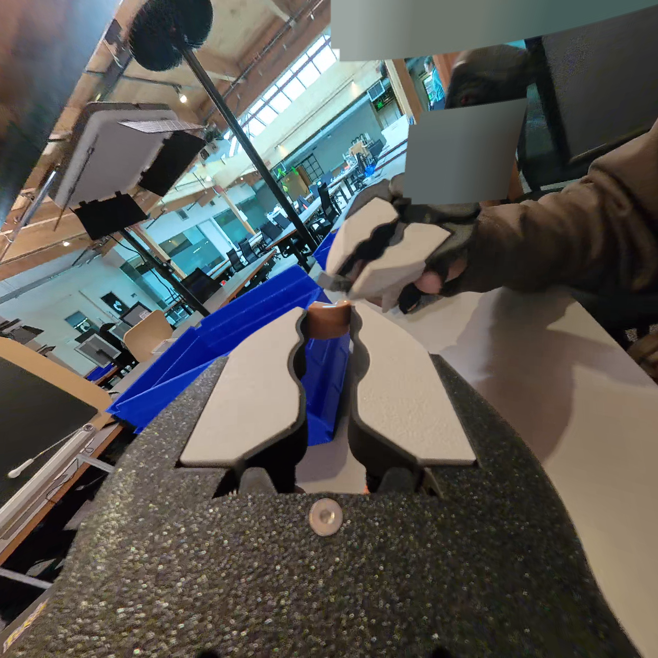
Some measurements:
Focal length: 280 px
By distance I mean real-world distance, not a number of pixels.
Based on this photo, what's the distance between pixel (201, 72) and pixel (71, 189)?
Best guess: 1.114 meters.
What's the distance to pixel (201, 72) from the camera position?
Depth: 1.255 meters.
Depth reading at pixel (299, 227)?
It's roughly 1.587 meters from the lens.
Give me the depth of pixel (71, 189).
About 0.569 meters.
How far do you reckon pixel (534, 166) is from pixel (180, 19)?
Around 1.668 meters.
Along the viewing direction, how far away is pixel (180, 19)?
Pixel (180, 19) sits about 1.137 meters away.
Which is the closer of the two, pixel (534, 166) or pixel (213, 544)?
I'd say pixel (213, 544).
